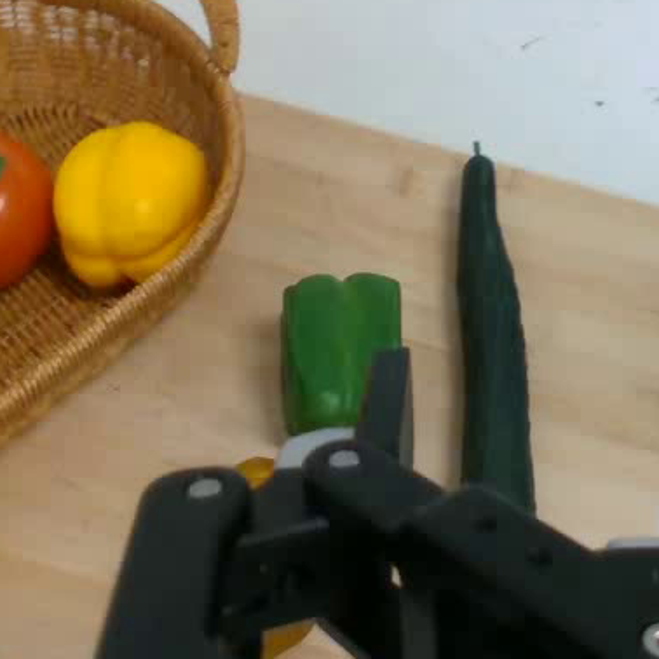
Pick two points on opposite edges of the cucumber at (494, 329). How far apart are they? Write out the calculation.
Actual size ≈ 3.2 cm
Edges: (463, 331), (522, 328)
Apparent size = √((522 − 463)² + (331 − 328)²) = 59 px
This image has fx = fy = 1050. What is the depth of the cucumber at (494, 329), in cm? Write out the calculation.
Depth = focal length × actual size / apparent size = 1050 × 3.2 / 59 = 56.9 cm
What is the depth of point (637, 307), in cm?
62.6
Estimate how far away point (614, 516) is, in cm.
54.9
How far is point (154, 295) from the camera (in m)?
0.514
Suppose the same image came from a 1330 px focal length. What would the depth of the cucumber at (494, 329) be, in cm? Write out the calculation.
Depth = focal length × actual size / apparent size = 1330 × 3.2 / 59 = 72.1 cm
